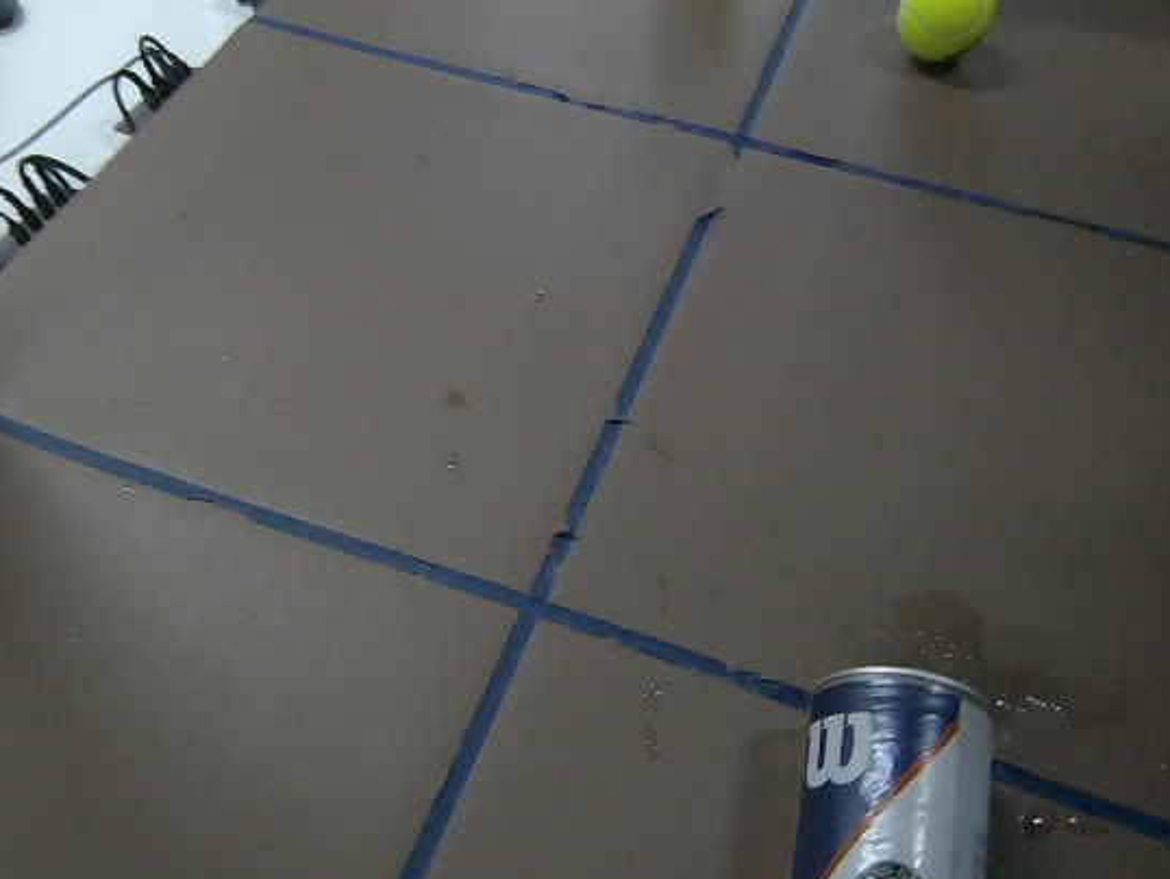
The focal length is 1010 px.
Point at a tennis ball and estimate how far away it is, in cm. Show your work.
Location: (947, 18)
Opposite edges: (897, 20), (992, 20)
Apparent span = 992 - 897 = 95 px
True span: about 6.8 cm
Distance = focal length * true span / apparent span = 1010 * 6.8 / 95 = 72.3 cm
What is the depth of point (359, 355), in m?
0.627
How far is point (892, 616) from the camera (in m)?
0.515
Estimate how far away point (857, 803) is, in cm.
41.1
